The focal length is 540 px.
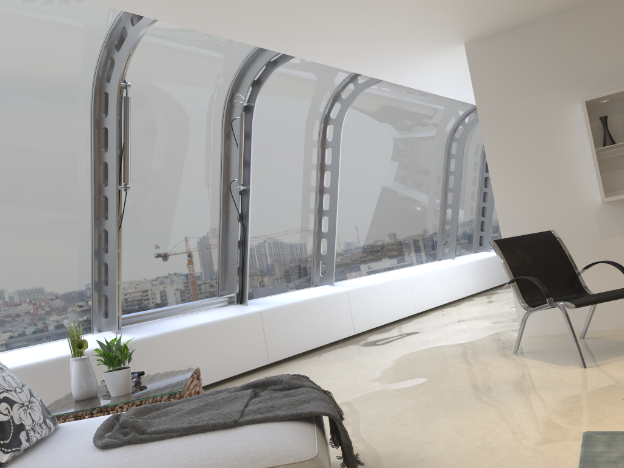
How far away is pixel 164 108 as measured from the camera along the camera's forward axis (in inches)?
206

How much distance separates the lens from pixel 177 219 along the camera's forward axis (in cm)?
550

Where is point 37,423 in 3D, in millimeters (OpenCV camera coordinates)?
(-1135, 784, 2233)

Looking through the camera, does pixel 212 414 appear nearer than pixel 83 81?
Yes

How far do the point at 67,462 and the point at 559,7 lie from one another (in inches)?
201

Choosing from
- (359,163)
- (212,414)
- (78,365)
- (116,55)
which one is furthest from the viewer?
(359,163)

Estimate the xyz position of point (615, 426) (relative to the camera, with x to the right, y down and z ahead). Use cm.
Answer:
(143, 91, 255)

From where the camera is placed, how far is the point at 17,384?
88.9 inches

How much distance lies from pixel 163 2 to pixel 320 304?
3.93 meters

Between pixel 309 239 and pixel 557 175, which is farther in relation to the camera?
pixel 309 239

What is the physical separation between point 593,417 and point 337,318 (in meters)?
4.15

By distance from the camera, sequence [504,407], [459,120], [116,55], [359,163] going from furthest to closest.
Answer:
[459,120] > [359,163] > [116,55] > [504,407]

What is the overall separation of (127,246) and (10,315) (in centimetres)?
115

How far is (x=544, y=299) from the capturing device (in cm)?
433

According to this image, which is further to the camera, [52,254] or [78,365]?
[52,254]

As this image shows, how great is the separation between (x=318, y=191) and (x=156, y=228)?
2440mm

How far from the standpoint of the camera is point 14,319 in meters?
4.42

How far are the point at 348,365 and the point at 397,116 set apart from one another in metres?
4.33

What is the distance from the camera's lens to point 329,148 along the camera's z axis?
23.6 feet

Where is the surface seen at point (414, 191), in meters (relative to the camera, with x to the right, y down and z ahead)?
(1.69, -0.70, 8.97)

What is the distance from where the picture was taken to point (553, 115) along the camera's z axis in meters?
4.96

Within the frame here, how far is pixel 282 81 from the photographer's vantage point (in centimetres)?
610

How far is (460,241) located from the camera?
1051 cm
